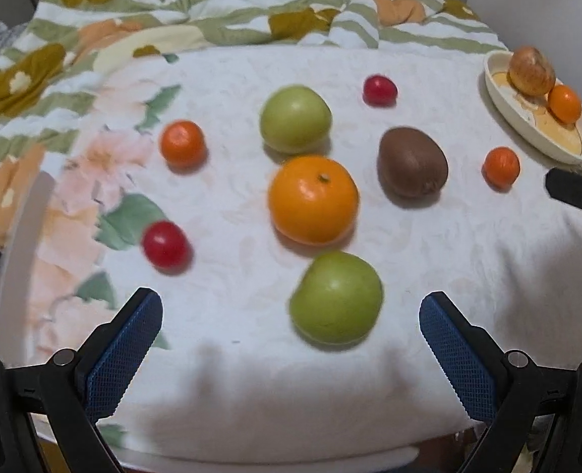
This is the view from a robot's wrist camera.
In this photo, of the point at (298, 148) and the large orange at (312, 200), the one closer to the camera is the large orange at (312, 200).
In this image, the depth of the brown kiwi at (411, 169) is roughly 200 mm.
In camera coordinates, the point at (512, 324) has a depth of 183 mm.
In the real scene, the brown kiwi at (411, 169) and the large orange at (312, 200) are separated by 80 mm, point to point.
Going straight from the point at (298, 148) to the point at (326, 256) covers 98 mm.
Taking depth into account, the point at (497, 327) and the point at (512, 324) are 16 mm apart.
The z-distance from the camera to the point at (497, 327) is 183 mm.
